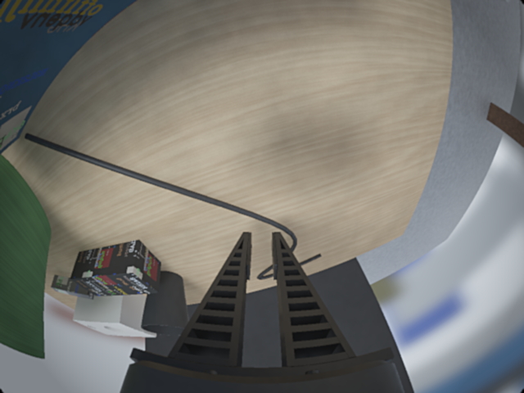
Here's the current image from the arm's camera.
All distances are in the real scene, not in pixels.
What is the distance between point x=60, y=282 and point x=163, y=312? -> approximately 0.227 meters
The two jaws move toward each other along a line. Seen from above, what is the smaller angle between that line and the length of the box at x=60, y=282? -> approximately 10 deg
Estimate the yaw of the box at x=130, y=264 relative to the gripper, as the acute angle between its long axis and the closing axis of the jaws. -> approximately 8 deg
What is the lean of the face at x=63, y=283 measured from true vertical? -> approximately 0 deg
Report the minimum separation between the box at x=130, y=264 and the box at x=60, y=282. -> approximately 0.060 meters
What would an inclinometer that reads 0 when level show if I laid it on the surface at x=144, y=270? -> approximately 90 deg
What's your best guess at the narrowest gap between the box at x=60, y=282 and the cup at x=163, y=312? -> approximately 0.118 meters
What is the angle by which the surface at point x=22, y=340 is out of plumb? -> approximately 8 deg
